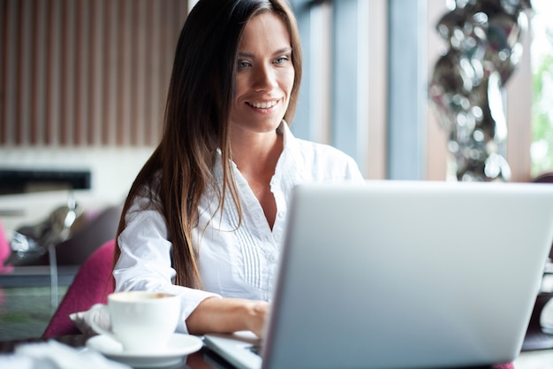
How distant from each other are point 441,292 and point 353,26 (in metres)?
5.46

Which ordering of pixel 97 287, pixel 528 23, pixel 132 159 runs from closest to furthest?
pixel 97 287 < pixel 528 23 < pixel 132 159

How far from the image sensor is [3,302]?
409 cm

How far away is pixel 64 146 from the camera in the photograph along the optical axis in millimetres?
7648

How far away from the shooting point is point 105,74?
7.71 meters

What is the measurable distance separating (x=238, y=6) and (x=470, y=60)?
1.07 metres

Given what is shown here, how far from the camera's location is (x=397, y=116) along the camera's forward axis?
525cm

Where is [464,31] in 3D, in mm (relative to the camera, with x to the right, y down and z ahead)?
(591, -481, 2219)

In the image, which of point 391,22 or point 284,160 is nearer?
point 284,160

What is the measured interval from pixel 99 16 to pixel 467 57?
6204mm

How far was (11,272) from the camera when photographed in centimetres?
329

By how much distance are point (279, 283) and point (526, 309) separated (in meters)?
0.32

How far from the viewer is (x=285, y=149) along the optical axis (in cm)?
154

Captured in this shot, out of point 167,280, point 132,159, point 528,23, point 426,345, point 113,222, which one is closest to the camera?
point 426,345

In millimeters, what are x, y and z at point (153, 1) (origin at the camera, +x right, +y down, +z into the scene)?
(-1390, -2063, 7945)

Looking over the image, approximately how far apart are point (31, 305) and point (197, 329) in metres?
3.24

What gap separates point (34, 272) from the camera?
11.4ft

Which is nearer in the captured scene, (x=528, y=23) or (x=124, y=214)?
(x=124, y=214)

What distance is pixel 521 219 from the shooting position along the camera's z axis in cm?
77

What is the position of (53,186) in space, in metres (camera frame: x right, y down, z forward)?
(-2.45, 0.02, 7.72)

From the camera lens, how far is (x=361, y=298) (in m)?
0.73

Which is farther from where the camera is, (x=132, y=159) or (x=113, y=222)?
(x=132, y=159)

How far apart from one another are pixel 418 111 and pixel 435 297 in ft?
14.9
